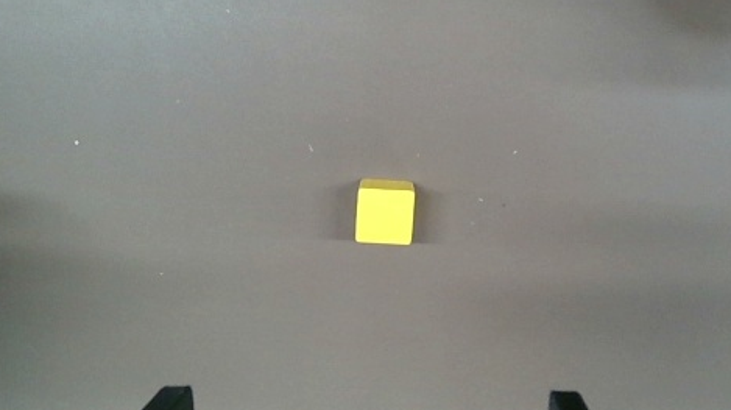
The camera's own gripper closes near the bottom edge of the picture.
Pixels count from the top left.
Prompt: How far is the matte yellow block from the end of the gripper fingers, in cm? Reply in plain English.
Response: Roughly 37.0 centimeters.

